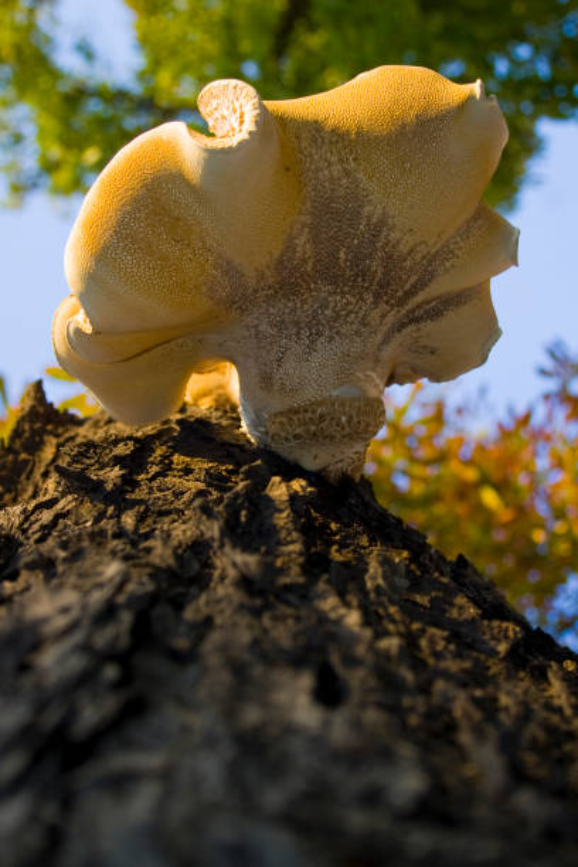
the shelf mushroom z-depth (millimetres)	318
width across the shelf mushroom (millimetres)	170
